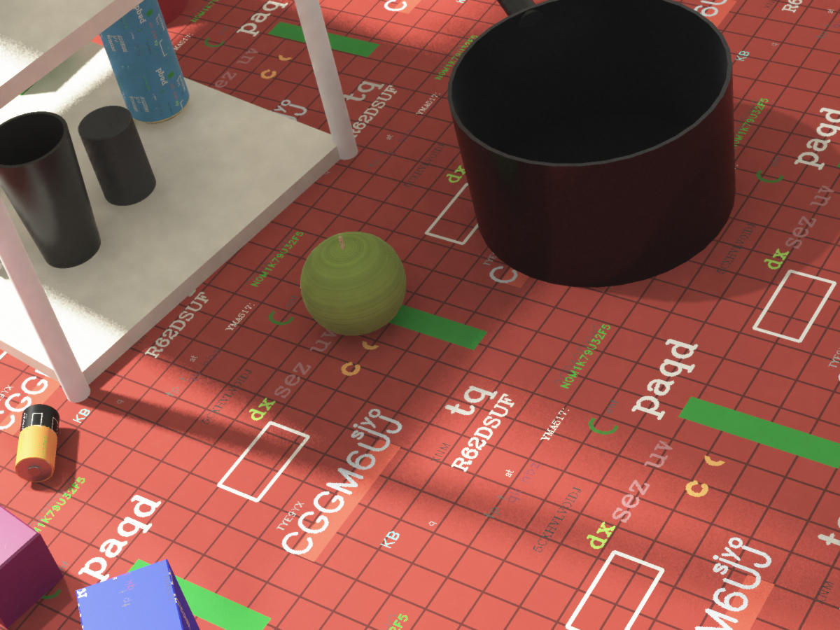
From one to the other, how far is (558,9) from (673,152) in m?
0.193

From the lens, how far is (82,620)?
952mm

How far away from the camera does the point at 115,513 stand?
43.78 inches

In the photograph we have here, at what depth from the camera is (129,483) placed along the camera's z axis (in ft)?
3.705

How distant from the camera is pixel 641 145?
1278mm

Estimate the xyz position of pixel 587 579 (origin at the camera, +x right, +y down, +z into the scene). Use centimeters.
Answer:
(10.1, 16.0, 100.6)

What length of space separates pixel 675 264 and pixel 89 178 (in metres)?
0.488

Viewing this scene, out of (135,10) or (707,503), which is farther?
(135,10)

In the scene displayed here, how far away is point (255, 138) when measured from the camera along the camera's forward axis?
4.448 feet

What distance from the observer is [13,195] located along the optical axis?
48.24 inches

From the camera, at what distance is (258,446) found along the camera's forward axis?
113.2 centimetres

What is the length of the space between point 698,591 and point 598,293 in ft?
0.871

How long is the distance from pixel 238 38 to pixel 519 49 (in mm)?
335

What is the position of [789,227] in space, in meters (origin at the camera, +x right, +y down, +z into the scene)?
(0.264, -0.062, 1.191)

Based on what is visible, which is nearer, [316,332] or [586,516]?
[586,516]

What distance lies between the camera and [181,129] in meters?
1.382

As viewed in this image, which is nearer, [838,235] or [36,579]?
[36,579]
